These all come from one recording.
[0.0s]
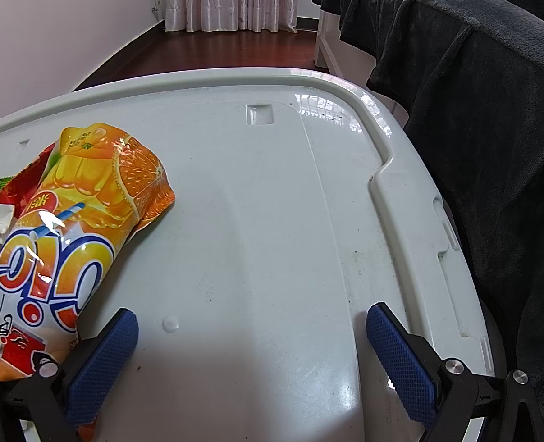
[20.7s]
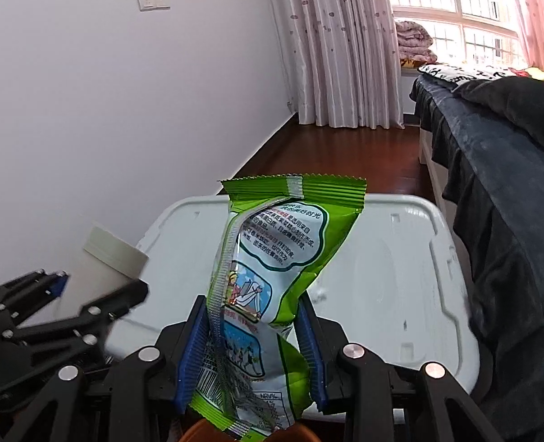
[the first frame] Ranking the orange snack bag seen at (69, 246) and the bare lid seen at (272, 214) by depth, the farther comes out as the bare lid.
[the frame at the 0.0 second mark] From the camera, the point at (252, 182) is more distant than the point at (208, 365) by 5.7 centimetres.
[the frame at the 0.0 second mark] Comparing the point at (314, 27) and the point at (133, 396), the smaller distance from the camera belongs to the point at (133, 396).
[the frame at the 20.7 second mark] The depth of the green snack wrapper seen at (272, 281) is 10.2 centimetres.
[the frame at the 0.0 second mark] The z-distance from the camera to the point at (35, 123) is 19.6 centimetres.
